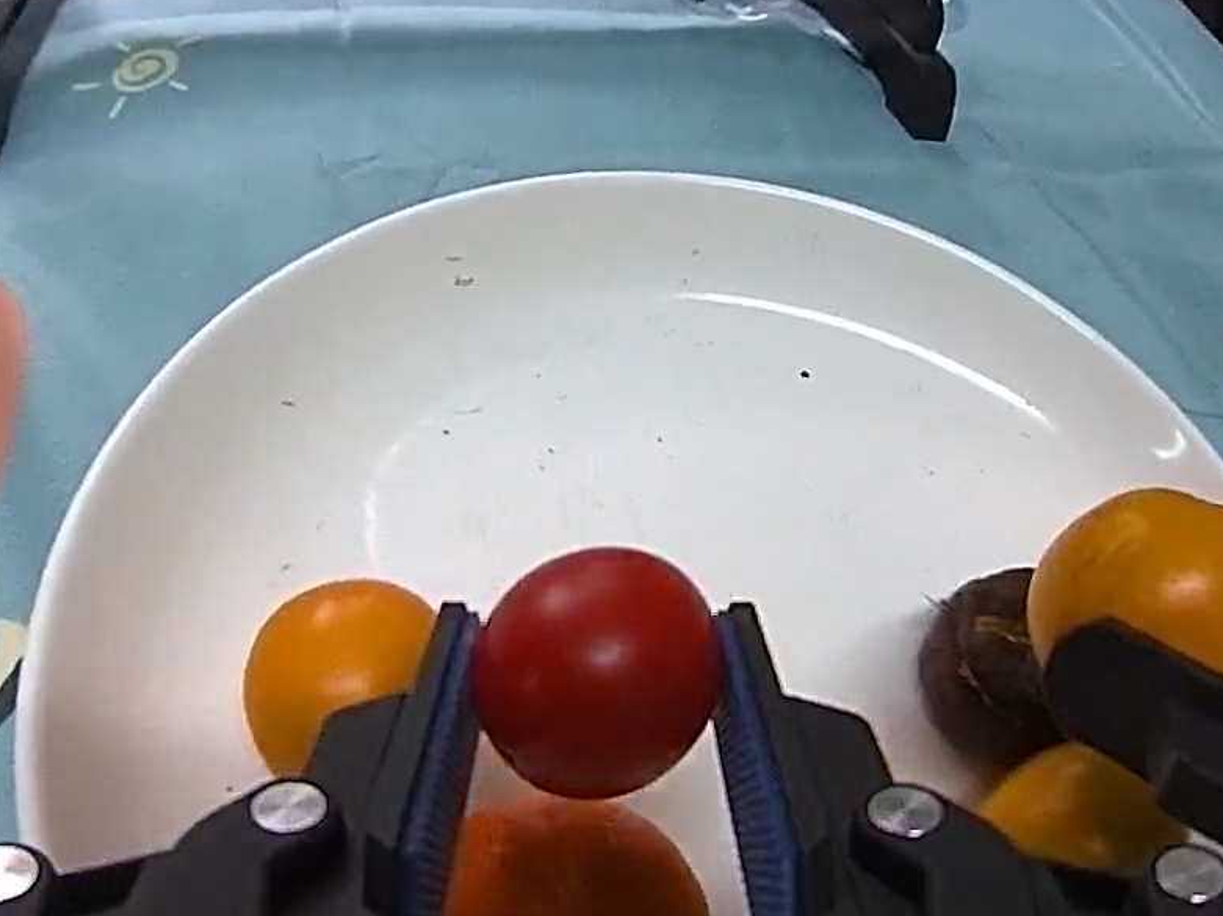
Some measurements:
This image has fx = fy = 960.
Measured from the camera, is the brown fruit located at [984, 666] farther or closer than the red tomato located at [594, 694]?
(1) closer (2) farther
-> 2
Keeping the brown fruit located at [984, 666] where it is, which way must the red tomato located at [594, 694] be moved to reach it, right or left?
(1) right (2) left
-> 1
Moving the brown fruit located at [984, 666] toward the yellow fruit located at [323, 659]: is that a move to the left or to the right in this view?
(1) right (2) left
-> 2
